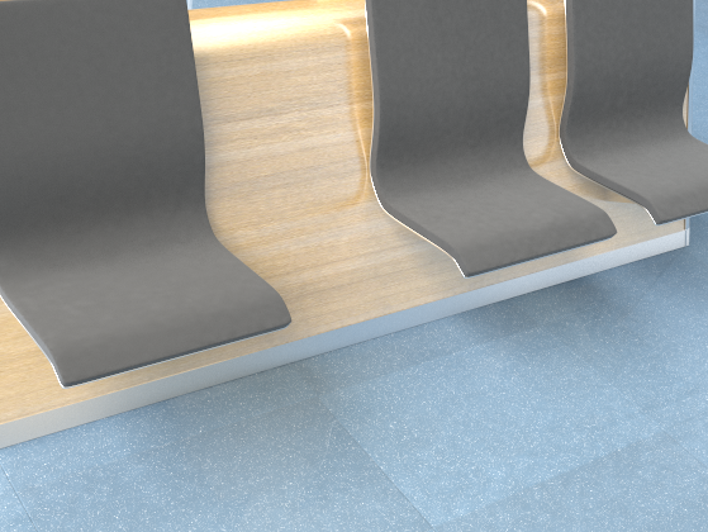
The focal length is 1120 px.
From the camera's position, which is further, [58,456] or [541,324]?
[541,324]

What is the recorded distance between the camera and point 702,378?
301 cm

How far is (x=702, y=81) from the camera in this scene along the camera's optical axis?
485cm

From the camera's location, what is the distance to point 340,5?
2789 mm

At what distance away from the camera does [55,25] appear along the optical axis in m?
2.31

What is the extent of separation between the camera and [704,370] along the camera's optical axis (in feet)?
9.99

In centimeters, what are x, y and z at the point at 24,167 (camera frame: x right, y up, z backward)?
(-66, 20, -233)

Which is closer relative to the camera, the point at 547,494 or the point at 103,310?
the point at 103,310

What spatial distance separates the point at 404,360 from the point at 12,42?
4.06ft

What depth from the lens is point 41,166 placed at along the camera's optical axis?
7.69 feet

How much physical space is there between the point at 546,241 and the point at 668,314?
72 centimetres

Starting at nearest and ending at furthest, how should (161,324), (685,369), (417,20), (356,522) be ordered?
(161,324) < (356,522) < (417,20) < (685,369)

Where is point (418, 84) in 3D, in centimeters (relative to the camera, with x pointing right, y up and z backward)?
(16, 45, -282)

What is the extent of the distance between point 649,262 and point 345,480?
57.0 inches

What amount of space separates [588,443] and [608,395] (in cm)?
22

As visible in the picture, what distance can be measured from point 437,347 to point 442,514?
620 millimetres

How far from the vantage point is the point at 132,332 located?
2217mm

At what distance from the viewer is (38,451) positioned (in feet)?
8.17

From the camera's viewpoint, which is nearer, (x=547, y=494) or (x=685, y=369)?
(x=547, y=494)

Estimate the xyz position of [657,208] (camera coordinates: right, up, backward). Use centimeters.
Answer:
(81, 15, -295)

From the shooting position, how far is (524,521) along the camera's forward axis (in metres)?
2.48

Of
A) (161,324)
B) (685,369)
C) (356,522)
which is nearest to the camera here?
(161,324)

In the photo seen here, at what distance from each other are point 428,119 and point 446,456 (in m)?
0.86
